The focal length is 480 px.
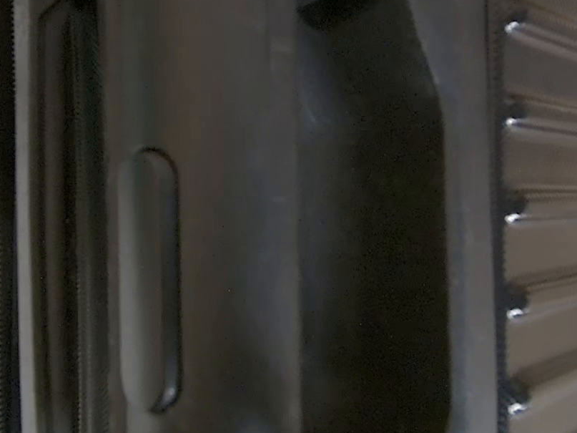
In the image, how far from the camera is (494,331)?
0.361 ft

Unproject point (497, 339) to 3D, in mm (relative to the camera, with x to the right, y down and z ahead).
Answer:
(45, 25, 112)

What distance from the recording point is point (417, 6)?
0.099m

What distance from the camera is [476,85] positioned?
107 mm

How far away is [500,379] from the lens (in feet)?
0.365

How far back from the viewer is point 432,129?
4.03 inches

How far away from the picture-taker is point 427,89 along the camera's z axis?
10.1 cm

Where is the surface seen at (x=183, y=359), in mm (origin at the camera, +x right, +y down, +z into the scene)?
(-17, 21, 75)

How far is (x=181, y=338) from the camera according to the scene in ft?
0.244

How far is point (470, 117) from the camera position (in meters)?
0.106

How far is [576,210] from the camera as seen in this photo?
141 mm
